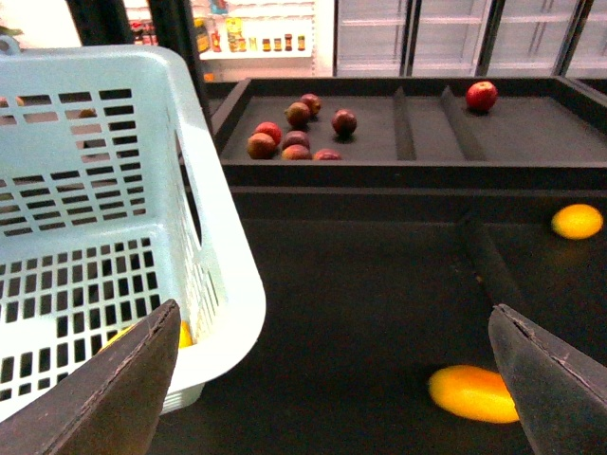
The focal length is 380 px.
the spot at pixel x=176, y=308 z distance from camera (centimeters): 9.8
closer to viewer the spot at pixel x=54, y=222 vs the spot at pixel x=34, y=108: spot at pixel x=34, y=108
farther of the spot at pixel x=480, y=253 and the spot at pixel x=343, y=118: spot at pixel x=343, y=118
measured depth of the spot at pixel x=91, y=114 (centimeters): 32.8
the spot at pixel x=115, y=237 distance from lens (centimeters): 40.4
